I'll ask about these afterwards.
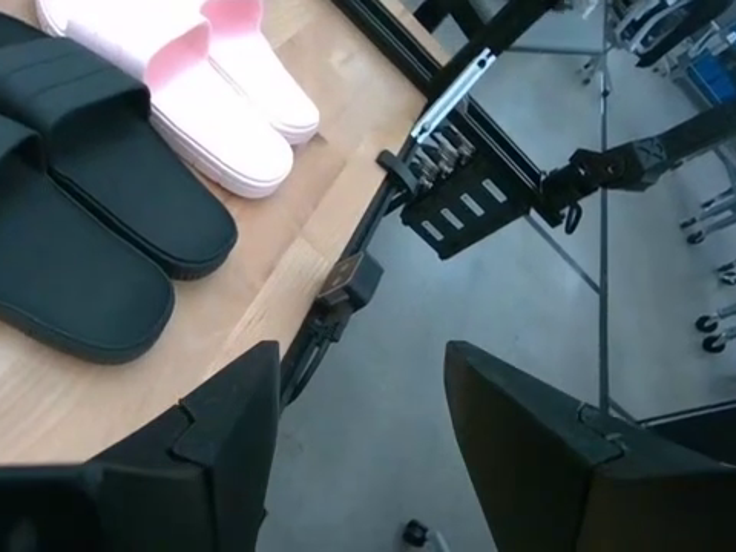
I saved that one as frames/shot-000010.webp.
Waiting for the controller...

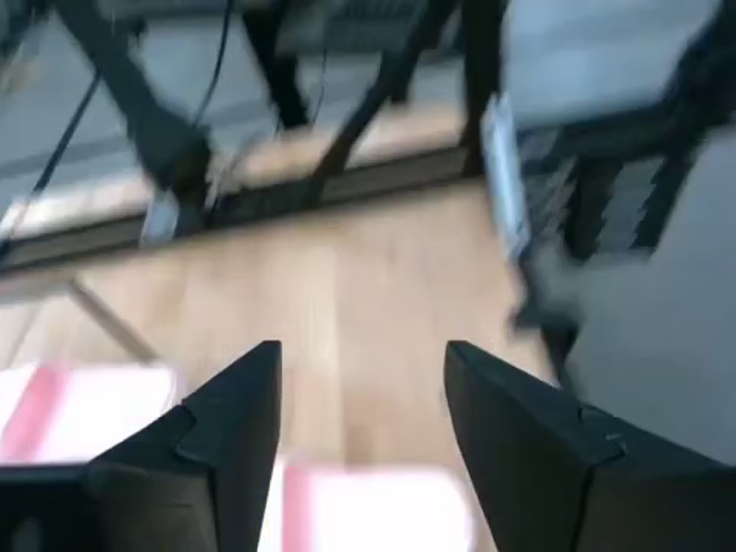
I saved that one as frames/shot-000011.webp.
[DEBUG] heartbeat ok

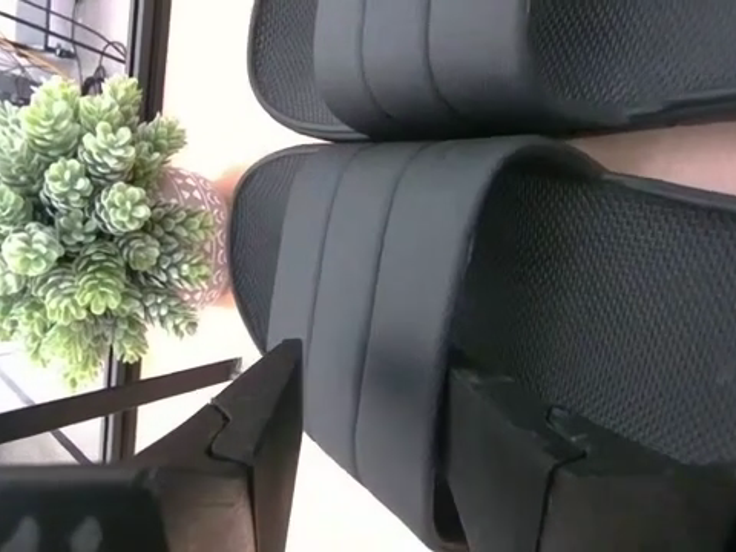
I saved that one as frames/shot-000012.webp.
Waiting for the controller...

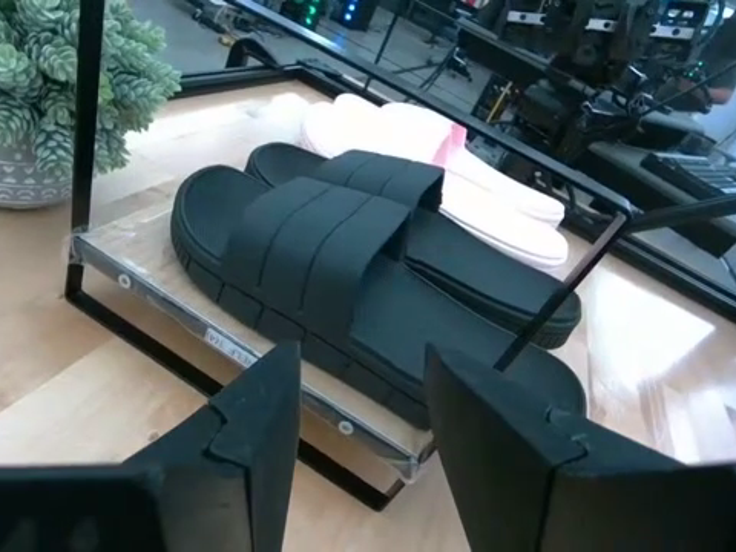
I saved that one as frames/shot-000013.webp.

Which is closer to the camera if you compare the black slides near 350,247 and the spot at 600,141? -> the black slides near 350,247
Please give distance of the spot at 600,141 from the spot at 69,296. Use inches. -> about 39.3 inches
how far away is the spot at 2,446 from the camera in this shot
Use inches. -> about 7.6 inches
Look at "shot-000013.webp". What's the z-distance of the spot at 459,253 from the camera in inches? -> about 13.3 inches
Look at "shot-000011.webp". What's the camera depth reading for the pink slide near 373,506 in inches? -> about 14.7 inches
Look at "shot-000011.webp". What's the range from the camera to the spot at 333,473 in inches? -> about 15.7 inches
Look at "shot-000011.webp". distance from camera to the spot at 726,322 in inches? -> about 52.3 inches
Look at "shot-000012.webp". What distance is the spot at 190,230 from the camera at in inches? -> about 9.0 inches
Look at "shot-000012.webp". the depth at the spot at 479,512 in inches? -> about 3.2 inches
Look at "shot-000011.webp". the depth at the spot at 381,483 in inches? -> about 15.1 inches
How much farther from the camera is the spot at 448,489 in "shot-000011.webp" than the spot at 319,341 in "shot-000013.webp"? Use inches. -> 5.5 inches
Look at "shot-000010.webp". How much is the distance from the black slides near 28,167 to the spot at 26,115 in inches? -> about 1.2 inches
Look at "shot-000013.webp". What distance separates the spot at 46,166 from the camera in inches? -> about 10.1 inches
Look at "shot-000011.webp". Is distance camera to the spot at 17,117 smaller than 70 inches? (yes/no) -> no
